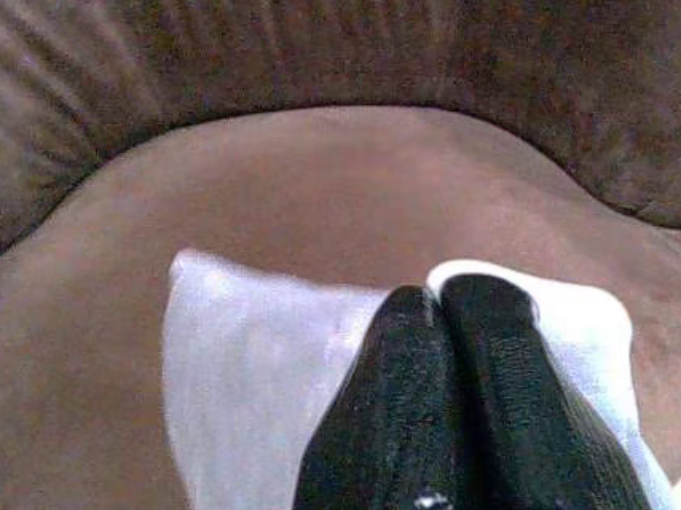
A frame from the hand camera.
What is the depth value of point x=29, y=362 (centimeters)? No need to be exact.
54cm
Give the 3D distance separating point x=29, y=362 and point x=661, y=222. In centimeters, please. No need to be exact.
57cm
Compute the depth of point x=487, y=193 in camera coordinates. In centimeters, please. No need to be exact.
63cm
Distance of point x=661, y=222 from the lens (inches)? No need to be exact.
24in
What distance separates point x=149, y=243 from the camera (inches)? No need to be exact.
24in
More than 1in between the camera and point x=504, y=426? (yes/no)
yes
